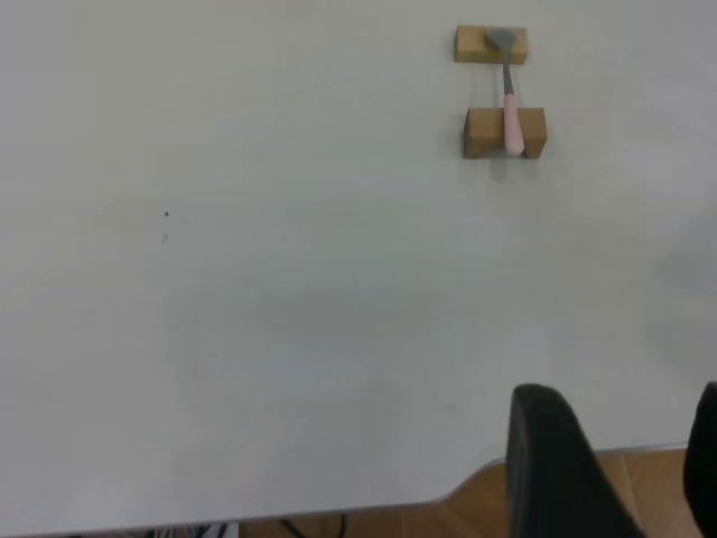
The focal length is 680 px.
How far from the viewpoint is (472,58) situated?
60.6 centimetres

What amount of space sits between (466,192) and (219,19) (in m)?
0.283

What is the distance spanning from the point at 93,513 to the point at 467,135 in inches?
15.09

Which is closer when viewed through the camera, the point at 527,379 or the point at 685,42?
the point at 527,379

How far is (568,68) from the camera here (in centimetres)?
60.6

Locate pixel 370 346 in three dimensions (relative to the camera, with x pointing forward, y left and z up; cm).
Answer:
(49.3, -0.3, -5.0)

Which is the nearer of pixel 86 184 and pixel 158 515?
pixel 158 515

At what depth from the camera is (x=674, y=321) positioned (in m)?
0.503

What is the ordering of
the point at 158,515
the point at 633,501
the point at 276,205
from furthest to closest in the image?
the point at 633,501 → the point at 276,205 → the point at 158,515

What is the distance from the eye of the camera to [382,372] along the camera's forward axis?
48.5 centimetres

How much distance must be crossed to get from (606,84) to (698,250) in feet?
0.552

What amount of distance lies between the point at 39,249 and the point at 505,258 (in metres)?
0.355

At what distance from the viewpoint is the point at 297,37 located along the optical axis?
2.037 ft

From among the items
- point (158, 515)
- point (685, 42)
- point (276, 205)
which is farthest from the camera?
point (685, 42)

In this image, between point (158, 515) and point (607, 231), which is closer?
point (158, 515)

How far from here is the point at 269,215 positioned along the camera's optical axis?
541mm

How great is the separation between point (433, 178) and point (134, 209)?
0.238 m

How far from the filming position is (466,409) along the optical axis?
0.473m

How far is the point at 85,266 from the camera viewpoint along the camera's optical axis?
521mm

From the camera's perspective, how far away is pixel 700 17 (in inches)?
24.90

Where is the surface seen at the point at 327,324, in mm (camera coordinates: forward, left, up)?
(501, 28, -35)

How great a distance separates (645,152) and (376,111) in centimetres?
22.4

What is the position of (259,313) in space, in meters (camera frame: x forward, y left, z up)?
(0.504, 0.078, -0.027)
